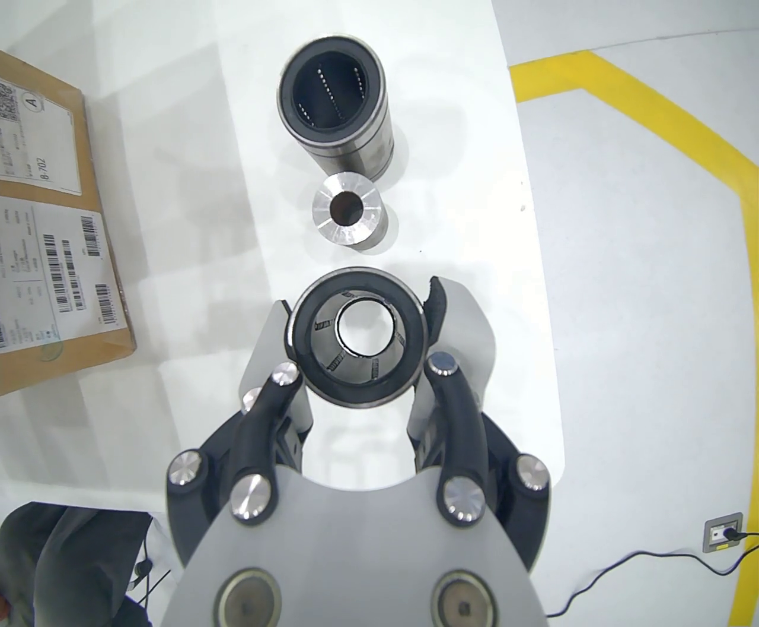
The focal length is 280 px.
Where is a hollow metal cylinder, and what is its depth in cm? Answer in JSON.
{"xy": [333, 90], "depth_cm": 15.1}
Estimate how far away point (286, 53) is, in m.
0.191
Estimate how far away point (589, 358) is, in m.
0.705
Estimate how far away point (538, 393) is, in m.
0.190
